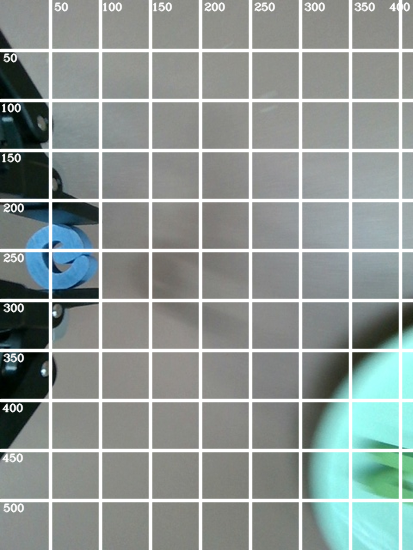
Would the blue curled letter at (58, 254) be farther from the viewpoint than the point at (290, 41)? no
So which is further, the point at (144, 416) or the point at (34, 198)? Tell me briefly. The point at (144, 416) is further away.
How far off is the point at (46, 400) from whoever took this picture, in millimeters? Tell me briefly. Its depth is about 240 millimeters.
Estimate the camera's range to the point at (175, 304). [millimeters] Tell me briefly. About 212 millimeters from the camera.
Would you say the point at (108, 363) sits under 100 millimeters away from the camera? no
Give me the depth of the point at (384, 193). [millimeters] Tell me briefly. Roughly 182 millimeters from the viewpoint.
